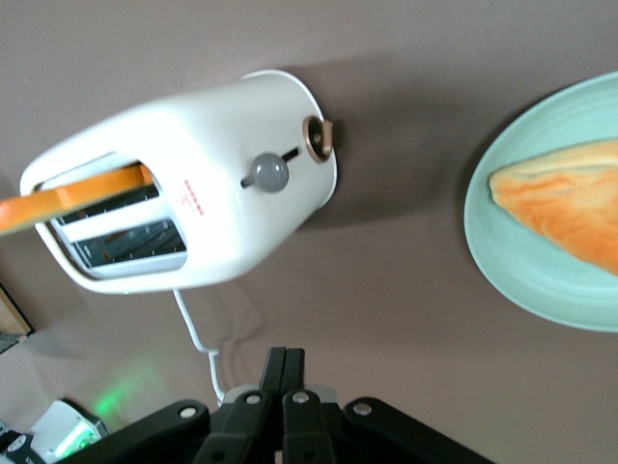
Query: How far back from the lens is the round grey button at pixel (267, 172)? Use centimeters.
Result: roughly 21.4 cm
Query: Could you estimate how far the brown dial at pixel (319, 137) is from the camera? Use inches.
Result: roughly 11.9 in
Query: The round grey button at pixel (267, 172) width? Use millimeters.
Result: roughly 23 mm
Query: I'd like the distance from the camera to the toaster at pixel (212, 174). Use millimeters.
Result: roughly 215 mm
